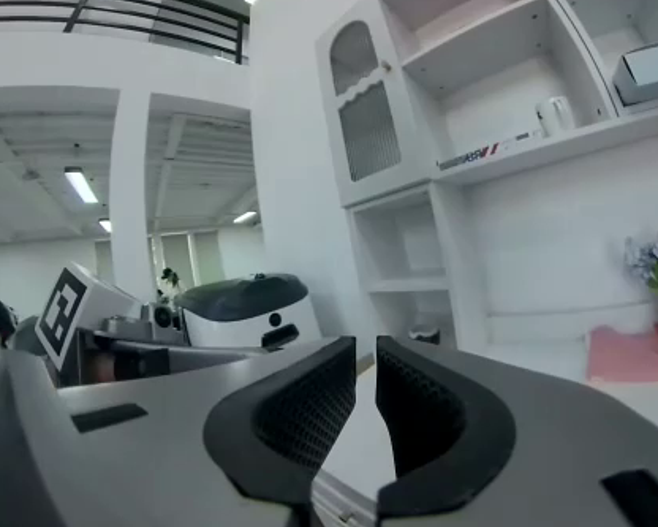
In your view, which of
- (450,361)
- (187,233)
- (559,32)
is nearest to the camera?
(450,361)

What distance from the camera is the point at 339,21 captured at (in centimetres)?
56.0

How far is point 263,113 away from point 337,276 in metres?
1.30

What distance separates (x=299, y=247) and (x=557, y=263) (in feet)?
3.95

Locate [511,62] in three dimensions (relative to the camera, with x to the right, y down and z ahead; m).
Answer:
(0.505, -0.558, 0.399)

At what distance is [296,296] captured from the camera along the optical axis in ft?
3.47

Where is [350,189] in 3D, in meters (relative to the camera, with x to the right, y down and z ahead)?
(0.059, -0.215, 0.671)

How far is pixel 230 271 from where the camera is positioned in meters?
6.91

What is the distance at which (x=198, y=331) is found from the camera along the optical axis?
3.010 ft

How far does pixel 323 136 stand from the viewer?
3.497ft

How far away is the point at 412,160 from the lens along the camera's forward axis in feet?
1.66

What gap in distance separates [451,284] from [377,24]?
29.73 inches

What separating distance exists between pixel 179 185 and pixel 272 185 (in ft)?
10.31

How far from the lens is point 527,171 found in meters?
0.49

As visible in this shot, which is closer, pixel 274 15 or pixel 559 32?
pixel 559 32

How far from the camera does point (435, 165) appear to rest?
0.52 metres

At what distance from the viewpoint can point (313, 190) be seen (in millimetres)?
1195

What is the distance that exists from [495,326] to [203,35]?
118.40 inches

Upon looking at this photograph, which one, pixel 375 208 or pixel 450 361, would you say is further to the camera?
pixel 375 208

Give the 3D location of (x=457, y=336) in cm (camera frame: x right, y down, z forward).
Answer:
(30.4, 18.8, 53.0)

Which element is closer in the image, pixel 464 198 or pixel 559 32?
pixel 559 32

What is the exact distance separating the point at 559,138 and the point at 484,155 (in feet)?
0.56

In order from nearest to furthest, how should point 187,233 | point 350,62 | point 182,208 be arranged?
point 350,62 → point 182,208 → point 187,233
